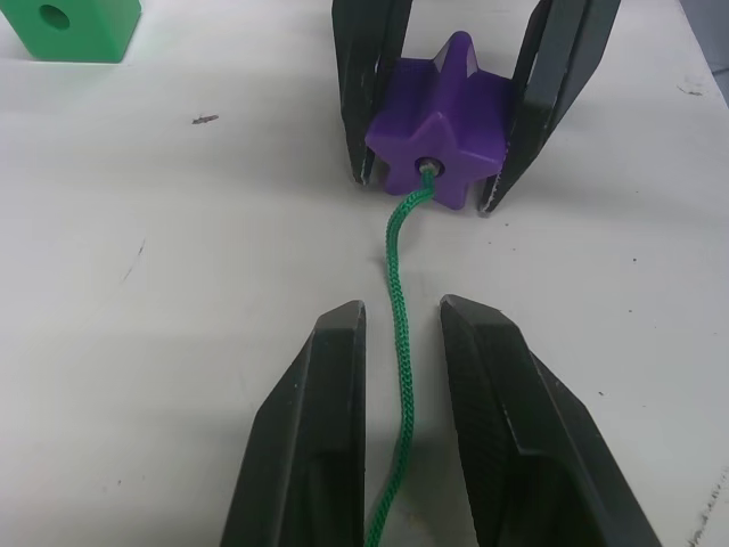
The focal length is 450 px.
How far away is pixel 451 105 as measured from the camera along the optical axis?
97mm

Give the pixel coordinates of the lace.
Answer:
(398, 331)

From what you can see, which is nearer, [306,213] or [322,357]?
[322,357]

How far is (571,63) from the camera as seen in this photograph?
9.6 cm

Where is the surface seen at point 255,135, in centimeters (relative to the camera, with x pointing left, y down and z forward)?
(3.1, -3.9, 13.0)

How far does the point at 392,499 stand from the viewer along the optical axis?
8.4 centimetres

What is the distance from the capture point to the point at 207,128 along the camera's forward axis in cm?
13.1

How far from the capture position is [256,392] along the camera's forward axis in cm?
9.3

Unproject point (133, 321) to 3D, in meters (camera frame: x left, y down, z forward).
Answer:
(0.052, 0.011, 0.100)

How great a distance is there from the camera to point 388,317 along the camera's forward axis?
102 millimetres

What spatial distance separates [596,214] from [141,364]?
0.118 metres

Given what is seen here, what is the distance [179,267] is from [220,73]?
7.2 cm

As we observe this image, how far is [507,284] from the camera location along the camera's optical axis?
10.8 centimetres

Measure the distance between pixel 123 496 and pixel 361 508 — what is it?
4.9 centimetres

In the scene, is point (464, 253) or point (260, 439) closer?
point (260, 439)

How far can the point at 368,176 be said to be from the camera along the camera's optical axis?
11.9 cm

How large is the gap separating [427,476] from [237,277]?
2.39 inches

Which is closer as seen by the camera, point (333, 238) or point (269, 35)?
point (333, 238)
